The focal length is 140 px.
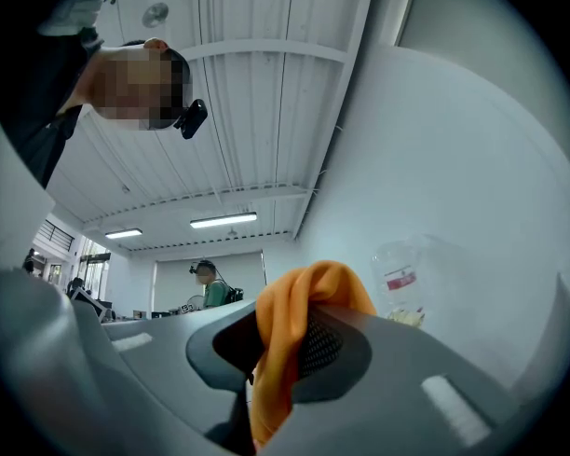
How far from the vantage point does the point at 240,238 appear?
3783 millimetres

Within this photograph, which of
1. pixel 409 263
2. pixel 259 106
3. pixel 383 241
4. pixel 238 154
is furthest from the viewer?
pixel 238 154

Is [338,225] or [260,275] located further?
[260,275]

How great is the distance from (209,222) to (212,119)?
1.507m

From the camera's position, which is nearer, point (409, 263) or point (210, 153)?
point (409, 263)

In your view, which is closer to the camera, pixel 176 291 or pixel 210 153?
pixel 210 153

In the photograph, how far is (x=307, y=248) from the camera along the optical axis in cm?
316.5

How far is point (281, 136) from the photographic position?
1519mm

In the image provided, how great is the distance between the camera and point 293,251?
3770mm

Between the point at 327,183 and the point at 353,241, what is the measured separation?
92.0 cm

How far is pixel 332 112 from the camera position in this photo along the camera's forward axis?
1.139 m

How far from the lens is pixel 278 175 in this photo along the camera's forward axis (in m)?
2.070

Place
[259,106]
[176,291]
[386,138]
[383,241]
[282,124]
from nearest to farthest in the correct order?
[386,138] < [383,241] < [259,106] < [282,124] < [176,291]

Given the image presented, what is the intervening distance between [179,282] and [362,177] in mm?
4641

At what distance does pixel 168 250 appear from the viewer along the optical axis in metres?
3.422

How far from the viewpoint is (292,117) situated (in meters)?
1.315

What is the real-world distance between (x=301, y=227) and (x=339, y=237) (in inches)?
69.18

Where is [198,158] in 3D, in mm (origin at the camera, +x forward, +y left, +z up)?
(1512, 1088, 884)

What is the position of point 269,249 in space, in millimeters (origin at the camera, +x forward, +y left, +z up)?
(3793, 421, -586)

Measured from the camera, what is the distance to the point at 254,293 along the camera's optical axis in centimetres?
331.8

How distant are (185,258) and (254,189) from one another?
10.053 ft

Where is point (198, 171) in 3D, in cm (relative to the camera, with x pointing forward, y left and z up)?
(167.9, 117.9, 78.0)

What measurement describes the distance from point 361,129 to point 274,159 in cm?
114.1
